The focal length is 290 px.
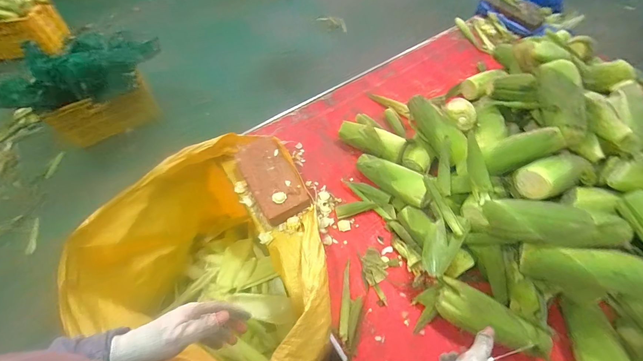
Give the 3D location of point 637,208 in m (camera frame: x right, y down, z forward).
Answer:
(0.502, 0.044, 0.454)

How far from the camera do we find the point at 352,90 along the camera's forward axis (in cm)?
93.3

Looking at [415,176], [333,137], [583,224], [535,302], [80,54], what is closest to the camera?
[583,224]

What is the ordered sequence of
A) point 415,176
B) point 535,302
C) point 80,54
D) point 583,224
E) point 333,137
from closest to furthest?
point 583,224, point 535,302, point 415,176, point 333,137, point 80,54

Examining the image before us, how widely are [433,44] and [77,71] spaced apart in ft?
6.474

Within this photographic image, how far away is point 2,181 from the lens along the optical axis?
80.35 inches

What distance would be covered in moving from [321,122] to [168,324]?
65.7 cm

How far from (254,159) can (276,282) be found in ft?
1.199

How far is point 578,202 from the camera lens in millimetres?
521

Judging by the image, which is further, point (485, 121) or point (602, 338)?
point (485, 121)

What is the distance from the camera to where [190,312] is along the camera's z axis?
0.407 metres

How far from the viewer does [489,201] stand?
0.557 meters

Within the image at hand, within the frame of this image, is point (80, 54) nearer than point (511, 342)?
No

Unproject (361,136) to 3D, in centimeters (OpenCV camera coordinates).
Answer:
(10.8, -11.7, 78.5)

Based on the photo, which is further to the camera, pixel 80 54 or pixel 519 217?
pixel 80 54

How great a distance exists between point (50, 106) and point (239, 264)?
1.847 meters

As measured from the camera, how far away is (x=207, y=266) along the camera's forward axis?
2.918 ft

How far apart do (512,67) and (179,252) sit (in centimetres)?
103.2

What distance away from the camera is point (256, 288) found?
85.6cm

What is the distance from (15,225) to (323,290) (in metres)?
2.024

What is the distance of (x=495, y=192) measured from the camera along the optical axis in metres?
0.606

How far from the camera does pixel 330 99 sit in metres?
0.931

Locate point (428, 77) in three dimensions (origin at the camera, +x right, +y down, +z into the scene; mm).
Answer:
(358, -343, 970)
